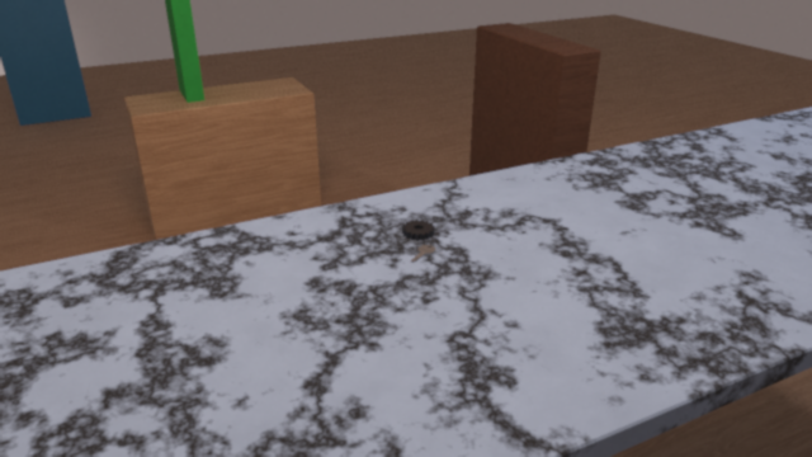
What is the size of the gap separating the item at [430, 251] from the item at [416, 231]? About 1.6 centimeters
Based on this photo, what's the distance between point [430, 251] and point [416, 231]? About 4.5 centimeters
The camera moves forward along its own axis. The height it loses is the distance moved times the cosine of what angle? About 62°
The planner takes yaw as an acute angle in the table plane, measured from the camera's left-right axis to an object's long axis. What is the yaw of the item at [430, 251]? About 55°
